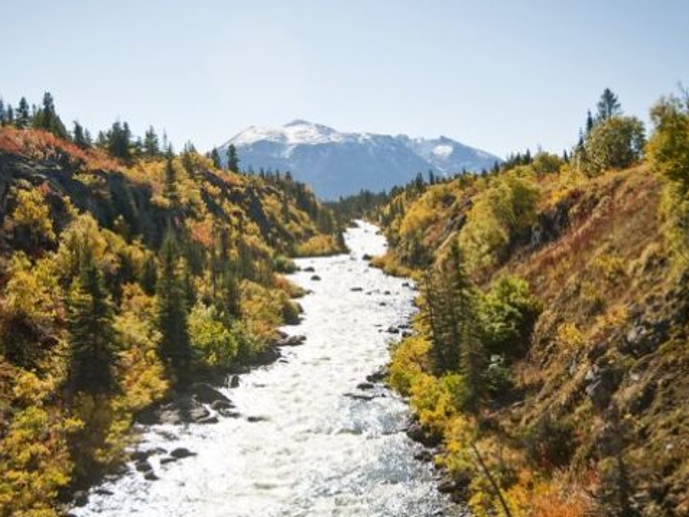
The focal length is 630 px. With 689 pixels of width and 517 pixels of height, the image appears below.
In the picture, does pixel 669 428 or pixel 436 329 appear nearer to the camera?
pixel 669 428

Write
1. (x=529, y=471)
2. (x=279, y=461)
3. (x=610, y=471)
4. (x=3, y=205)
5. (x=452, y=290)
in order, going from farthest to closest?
(x=3, y=205)
(x=452, y=290)
(x=279, y=461)
(x=529, y=471)
(x=610, y=471)

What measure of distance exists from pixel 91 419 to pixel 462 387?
23.7 m

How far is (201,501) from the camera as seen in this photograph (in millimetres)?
33647

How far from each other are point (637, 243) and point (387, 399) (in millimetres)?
21080

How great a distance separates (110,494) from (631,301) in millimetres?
30580

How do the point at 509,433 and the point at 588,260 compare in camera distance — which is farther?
the point at 588,260

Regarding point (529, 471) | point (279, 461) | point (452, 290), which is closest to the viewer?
point (529, 471)

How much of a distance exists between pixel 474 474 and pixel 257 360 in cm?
3193

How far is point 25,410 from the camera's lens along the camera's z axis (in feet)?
121

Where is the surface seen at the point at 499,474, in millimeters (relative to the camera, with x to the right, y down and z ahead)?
(7710, 10813, 32021)

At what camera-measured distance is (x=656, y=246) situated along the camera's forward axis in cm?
3734

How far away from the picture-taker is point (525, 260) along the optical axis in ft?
211

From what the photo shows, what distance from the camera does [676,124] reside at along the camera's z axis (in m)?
40.9

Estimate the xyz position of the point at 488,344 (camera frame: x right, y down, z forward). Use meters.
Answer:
(10.52, 6.29, 46.77)

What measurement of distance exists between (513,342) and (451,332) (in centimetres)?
447

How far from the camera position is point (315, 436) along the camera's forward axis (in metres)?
42.7

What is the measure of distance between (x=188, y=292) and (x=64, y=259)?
41.9 feet

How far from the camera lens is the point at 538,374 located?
40761mm

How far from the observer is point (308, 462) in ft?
126

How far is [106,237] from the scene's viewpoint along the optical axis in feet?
223

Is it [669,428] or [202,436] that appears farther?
[202,436]

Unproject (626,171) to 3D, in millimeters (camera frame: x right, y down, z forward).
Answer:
(25787, -8013, 59452)
